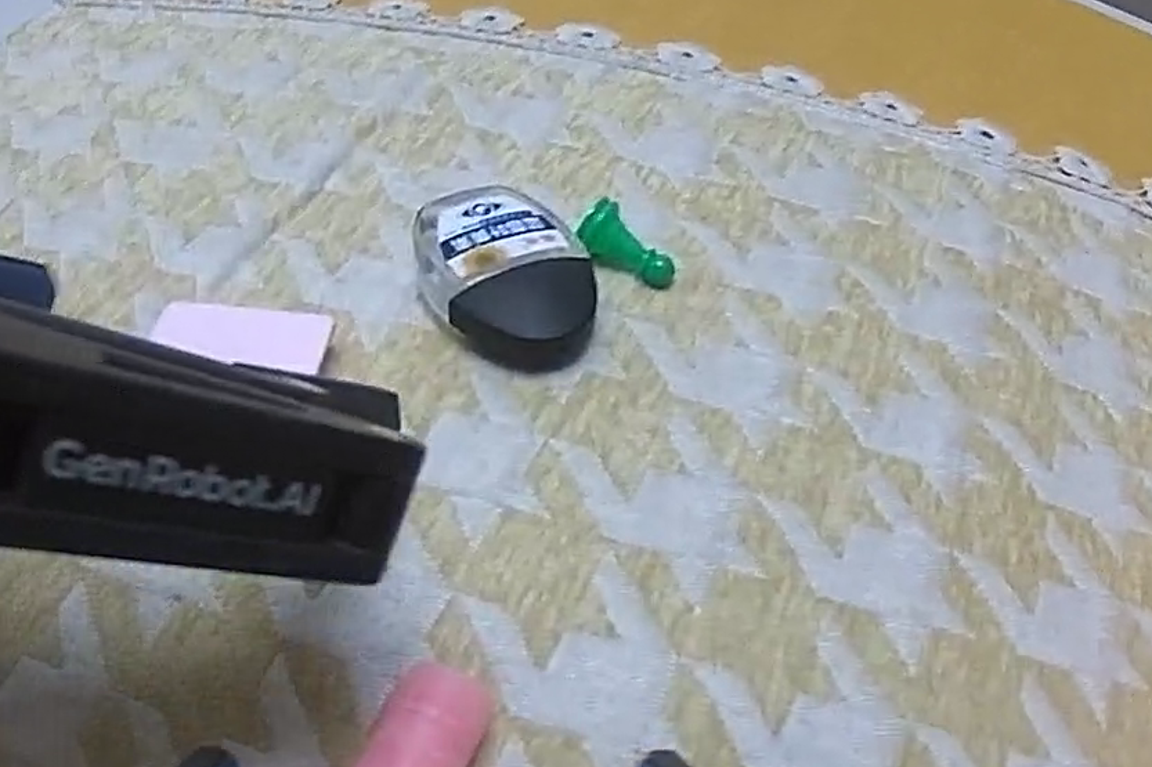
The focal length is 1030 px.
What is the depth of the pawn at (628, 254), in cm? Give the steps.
Actual span ≈ 2.7 cm
Edge pixels: (586, 211), (662, 289)
Span in the image = √((662 − 586)² + (289 − 211)²) = 109 px
Depth = focal length × actual span / span in the image = 1030 × 2.7 / 109 = 25.5 cm
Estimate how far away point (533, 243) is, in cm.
23.4
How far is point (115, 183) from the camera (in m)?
0.280
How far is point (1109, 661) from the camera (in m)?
0.184
